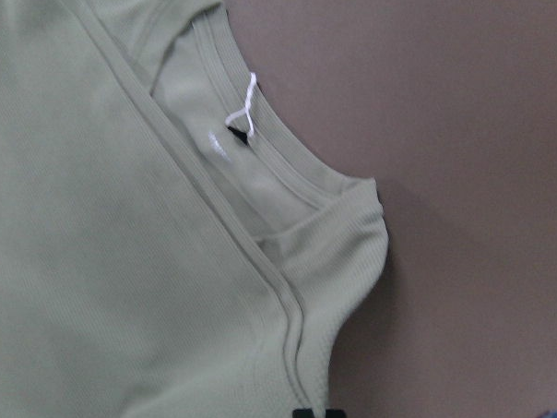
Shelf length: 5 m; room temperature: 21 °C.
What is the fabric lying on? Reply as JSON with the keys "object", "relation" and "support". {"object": "fabric", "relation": "on", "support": "brown surface"}
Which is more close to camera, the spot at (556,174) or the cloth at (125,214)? spot at (556,174)
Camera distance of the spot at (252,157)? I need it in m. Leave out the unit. 0.277
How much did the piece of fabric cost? The photo can't show what the fabric cost.
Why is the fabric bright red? It isn't red; it's greyish green.
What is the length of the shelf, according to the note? The note gives the shelf's length as 5 m.
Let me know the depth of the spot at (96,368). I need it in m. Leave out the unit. 0.280
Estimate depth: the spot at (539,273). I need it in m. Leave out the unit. 0.241
